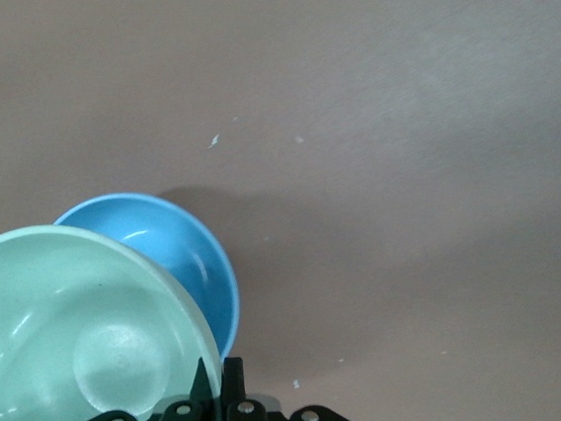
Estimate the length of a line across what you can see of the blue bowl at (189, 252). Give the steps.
Physical span ≈ 11.4 cm
Opposite edges: (96, 197), (239, 313)
Apparent span = √((239 − 96)² + (313 − 197)²) = 184 px
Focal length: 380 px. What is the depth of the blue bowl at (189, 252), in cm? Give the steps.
Depth = focal length × physical span / apparent span = 380 × 11.4 / 184 = 23.5 cm
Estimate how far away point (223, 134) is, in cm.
26.3
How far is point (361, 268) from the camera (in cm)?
26.1
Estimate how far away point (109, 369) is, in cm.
18.9
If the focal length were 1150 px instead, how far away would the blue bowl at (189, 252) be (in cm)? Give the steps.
Depth = focal length × physical span / apparent span = 1150 × 11.4 / 184 = 71.2 cm
